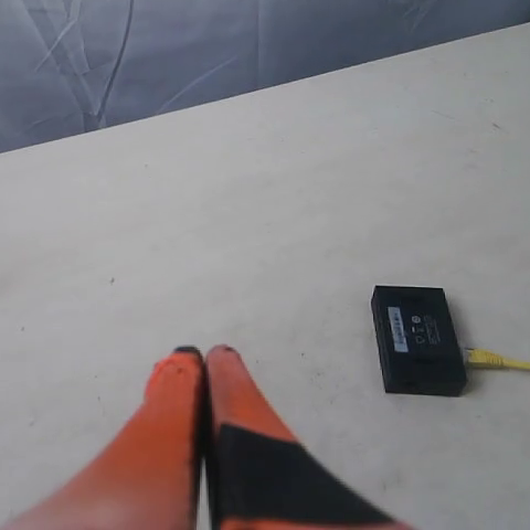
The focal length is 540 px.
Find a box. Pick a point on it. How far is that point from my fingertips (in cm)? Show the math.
Where the fingertips would meet: at (208, 385), depth ≈ 12.0 cm
Box: at (415, 337), depth ≈ 40.5 cm
Ahead = object depth − fingertip depth = 40.5 − 12.0 = 28.5 cm
Right of the fingertips ≈ 15.7 cm
Down from the fingertips ≈ 4.0 cm
Straight-line distance = √(ahead² + right² + down²) = √(28.5² + 15.7² + 4.0²) = 32.8 cm
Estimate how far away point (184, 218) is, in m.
0.54
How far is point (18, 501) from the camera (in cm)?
36.6
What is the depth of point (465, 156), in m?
0.58
